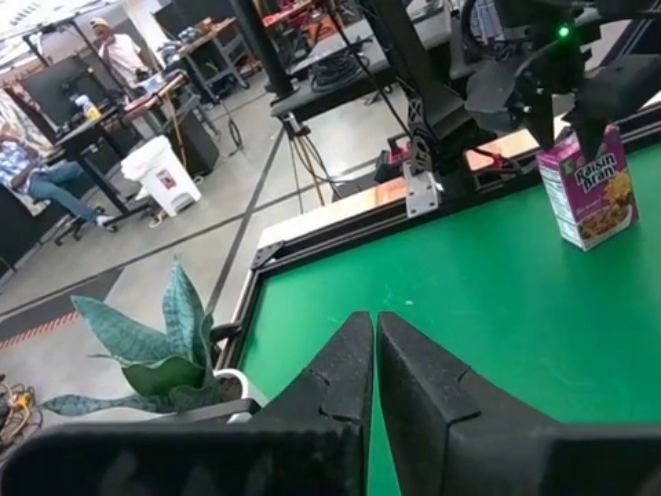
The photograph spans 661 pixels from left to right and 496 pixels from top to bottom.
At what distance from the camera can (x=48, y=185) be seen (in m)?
4.31

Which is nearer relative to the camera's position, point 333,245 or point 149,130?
point 333,245

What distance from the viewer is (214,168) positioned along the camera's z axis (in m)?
4.54

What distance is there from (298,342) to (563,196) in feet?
1.23

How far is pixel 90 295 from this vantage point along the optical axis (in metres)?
3.45

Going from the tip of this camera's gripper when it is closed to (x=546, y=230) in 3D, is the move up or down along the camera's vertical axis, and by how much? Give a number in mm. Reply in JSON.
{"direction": "up", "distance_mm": 42}

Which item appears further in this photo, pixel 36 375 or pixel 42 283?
pixel 42 283

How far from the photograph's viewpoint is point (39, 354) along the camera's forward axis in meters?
3.05

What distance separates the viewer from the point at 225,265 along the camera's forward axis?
2.81 meters

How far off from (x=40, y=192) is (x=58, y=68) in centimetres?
120.4

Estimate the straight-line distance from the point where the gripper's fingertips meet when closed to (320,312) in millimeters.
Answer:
543

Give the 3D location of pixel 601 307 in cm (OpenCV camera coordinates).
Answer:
(27.2, 6.0, 44.3)

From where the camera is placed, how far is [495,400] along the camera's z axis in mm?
63

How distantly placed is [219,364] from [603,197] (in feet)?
1.72

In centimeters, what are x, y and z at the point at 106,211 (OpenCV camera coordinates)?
(-235.4, -38.3, 468.3)

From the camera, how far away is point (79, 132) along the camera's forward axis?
12.799 ft

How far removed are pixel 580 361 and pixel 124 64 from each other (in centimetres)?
508.9

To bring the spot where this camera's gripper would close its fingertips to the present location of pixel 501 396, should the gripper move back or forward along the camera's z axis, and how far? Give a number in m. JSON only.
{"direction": "back", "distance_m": 0.045}

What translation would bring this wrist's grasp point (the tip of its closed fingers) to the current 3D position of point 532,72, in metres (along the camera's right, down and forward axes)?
(0.165, -0.173, 0.277)

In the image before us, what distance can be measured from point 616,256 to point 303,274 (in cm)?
44.2

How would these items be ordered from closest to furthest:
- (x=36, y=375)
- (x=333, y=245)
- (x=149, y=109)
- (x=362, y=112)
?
(x=333, y=245) < (x=36, y=375) < (x=362, y=112) < (x=149, y=109)

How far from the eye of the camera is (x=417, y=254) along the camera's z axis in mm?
645

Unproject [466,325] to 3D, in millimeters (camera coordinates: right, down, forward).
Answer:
(155, 89, 507)

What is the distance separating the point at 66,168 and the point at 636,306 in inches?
190.21

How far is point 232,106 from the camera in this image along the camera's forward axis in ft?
18.57

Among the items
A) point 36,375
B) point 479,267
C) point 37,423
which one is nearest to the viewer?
point 479,267

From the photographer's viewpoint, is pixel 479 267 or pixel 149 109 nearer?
pixel 479 267
